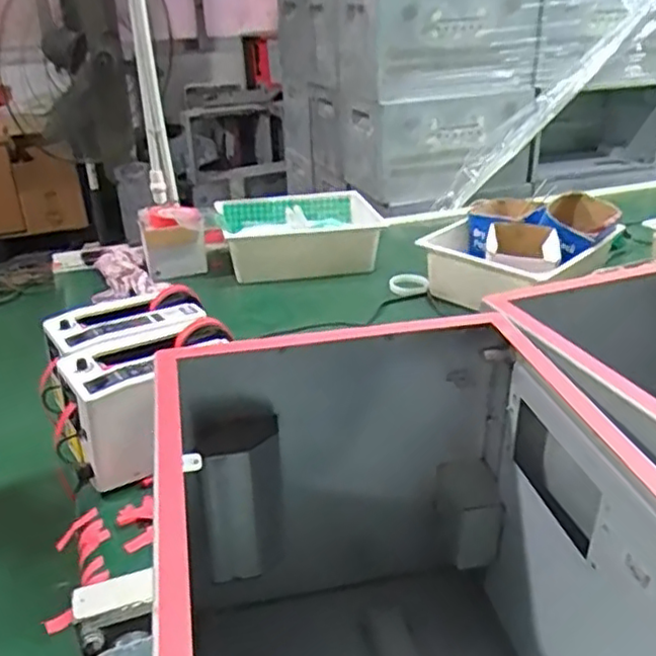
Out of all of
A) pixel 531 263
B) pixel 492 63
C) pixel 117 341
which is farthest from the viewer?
pixel 492 63

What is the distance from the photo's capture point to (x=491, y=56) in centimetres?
224.0

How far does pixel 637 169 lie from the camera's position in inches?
102.74

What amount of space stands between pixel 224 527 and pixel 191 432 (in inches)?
3.81

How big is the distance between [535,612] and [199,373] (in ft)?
1.151

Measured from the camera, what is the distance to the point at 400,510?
70.6cm

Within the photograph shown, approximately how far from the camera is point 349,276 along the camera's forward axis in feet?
5.028

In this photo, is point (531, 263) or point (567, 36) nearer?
point (531, 263)

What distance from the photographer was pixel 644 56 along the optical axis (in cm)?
234.2

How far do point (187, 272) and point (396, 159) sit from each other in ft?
3.282

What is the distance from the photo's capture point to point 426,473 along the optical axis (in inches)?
27.47

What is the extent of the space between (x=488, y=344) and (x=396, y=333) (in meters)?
0.093

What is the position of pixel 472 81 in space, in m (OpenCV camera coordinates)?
(0.476, -0.814, 2.271)

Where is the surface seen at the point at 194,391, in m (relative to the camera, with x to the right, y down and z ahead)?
(-0.109, 0.052, 0.561)

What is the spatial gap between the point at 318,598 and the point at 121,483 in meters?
0.318

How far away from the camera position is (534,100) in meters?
2.236

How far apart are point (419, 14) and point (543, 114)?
49.0cm

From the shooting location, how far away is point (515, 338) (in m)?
0.570

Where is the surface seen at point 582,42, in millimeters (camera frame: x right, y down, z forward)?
(861, -967, 2325)

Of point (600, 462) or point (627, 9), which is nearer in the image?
point (600, 462)

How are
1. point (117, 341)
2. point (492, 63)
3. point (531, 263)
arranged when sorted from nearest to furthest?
point (117, 341) < point (531, 263) < point (492, 63)

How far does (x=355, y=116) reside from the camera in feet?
7.432

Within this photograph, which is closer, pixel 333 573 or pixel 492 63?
pixel 333 573
